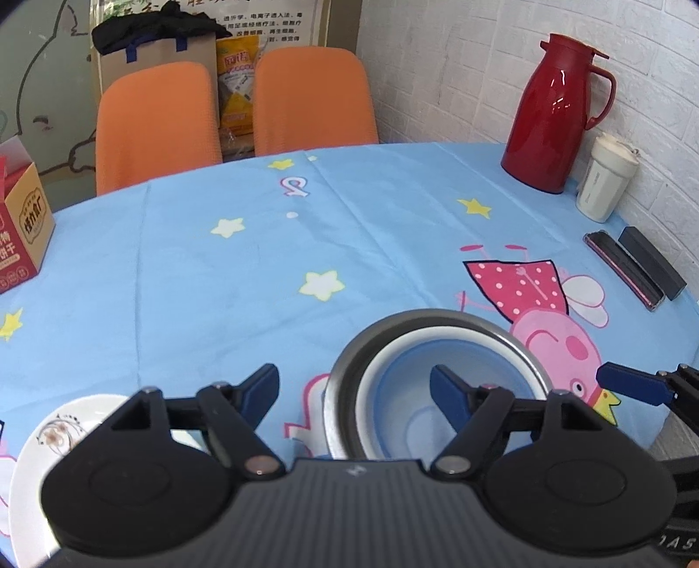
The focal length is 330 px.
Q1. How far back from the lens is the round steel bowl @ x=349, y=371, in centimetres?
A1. Approximately 18 centimetres.

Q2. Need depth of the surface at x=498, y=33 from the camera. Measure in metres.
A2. Approximately 0.53 metres.

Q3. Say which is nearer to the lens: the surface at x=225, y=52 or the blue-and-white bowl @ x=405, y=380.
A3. The blue-and-white bowl @ x=405, y=380.

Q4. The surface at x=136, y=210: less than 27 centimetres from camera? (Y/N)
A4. N.

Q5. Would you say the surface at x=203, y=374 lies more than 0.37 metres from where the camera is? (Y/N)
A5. N.

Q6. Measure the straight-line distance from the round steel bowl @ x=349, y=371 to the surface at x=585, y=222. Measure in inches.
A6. Approximately 20 inches.

